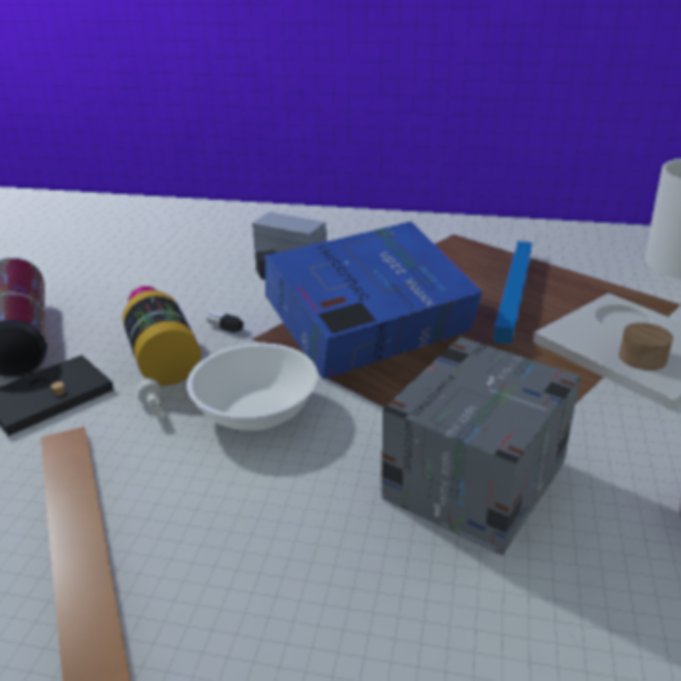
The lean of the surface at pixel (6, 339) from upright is 0 deg.
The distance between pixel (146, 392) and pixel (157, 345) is 3.7 cm.
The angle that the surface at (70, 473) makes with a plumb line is 90 deg.
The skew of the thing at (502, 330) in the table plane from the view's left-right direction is 72 deg.
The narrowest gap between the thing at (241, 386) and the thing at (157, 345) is 1.8 cm.
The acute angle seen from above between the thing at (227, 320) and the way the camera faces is 60 deg.
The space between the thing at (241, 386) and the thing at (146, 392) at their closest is 2.4 cm.
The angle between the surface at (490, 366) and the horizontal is 0 deg.
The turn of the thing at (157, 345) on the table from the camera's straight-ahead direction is 23 deg.
